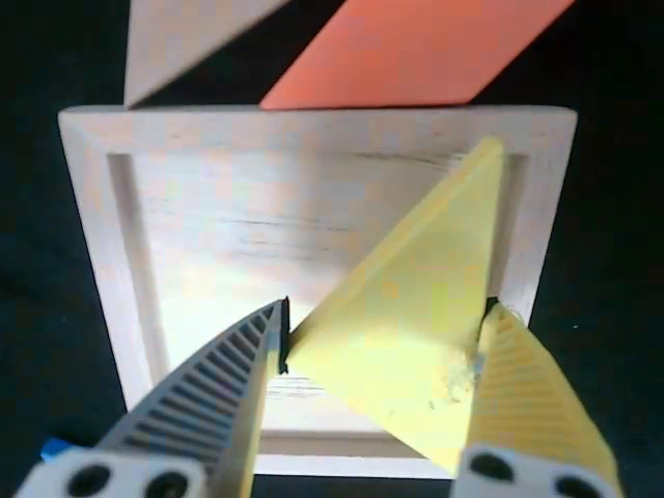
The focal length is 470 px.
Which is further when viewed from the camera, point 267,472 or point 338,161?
point 267,472

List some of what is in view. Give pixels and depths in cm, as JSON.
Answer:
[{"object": "square wooden tray", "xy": [311, 129], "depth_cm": 11.4}, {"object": "yellow triangle", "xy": [409, 323], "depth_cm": 11.3}, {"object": "orange parallelogram", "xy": [415, 53], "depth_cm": 10.8}]

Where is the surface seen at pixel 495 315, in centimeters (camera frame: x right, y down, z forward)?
(4.3, 1.8, 11.6)

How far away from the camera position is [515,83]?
111mm

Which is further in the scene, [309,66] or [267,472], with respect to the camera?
[267,472]

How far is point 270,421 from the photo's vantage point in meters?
0.158

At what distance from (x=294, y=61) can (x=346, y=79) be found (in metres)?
0.013

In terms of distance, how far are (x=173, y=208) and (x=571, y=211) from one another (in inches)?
4.12

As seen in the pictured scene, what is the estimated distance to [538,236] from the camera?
124mm

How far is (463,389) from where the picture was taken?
124 millimetres

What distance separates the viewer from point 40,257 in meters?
0.137

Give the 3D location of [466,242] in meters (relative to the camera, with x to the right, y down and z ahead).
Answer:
(0.032, 0.000, 0.105)

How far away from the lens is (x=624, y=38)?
0.349 feet

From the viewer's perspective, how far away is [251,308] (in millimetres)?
140

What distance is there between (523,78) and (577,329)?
0.249ft

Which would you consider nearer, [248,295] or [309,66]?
[309,66]

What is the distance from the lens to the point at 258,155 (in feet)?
0.395

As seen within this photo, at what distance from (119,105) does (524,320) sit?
0.123 metres
